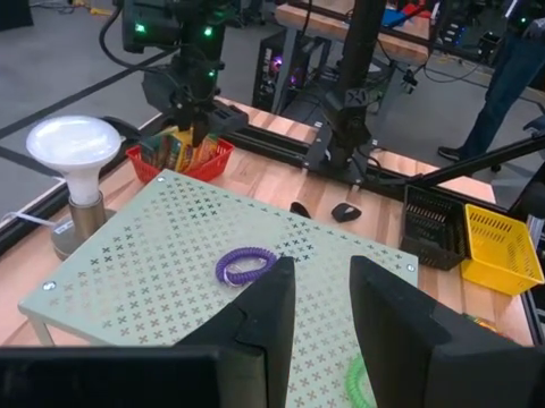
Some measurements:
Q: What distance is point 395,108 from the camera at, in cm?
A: 321.6 cm
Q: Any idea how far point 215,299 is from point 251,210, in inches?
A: 5.1 in
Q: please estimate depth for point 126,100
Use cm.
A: 256.7 cm
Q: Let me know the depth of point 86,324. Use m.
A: 0.293 m
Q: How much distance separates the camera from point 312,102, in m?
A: 2.797 m
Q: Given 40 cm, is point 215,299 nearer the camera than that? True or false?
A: True
